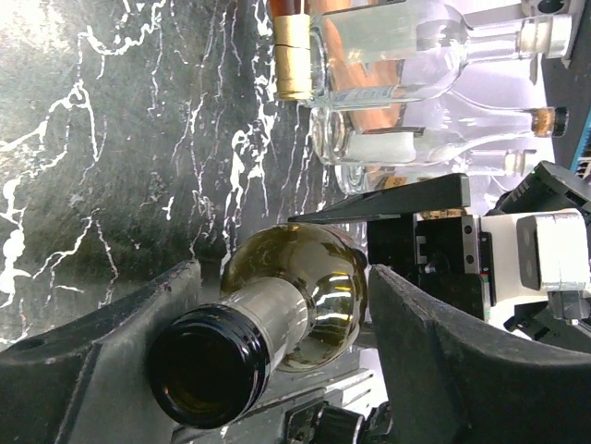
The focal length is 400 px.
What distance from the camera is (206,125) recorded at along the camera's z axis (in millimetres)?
299

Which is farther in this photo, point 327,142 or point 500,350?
point 327,142

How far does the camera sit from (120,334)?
82mm

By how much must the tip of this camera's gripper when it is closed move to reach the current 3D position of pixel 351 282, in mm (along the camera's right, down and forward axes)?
(31, 9, 37)

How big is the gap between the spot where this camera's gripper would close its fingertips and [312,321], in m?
0.03

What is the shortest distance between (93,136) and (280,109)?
0.716 feet

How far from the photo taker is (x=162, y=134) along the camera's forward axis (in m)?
0.26

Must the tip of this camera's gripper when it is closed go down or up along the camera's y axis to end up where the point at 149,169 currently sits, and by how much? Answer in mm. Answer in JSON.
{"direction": "up", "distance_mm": 52}

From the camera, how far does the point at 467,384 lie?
0.07 meters

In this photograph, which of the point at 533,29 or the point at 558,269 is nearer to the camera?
the point at 558,269

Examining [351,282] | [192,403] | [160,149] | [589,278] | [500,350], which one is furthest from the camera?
[160,149]

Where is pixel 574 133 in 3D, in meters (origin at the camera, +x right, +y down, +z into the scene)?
(0.348, -0.110, 0.499)

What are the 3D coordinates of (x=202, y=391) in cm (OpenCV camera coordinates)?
(-2.2, 4.0, 9.3)

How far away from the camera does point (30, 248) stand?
18.8 cm

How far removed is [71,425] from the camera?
2.44 inches

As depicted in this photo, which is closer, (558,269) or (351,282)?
(351,282)

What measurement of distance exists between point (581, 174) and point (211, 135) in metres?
0.52

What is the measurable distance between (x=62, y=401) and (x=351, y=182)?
547 mm

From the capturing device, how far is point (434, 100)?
44.4cm

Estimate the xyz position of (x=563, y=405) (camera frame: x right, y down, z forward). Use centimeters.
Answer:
(3.3, 2.3, 4.9)

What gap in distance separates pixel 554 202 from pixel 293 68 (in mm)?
220

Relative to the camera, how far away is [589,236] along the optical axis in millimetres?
294

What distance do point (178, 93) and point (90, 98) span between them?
69mm

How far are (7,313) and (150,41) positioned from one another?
172mm

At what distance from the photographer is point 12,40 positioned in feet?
0.57

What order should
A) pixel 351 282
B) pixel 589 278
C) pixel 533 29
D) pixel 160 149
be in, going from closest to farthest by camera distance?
1. pixel 351 282
2. pixel 589 278
3. pixel 160 149
4. pixel 533 29

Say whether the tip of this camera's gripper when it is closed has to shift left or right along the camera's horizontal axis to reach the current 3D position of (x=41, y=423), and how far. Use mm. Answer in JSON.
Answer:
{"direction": "left", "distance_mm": 32}
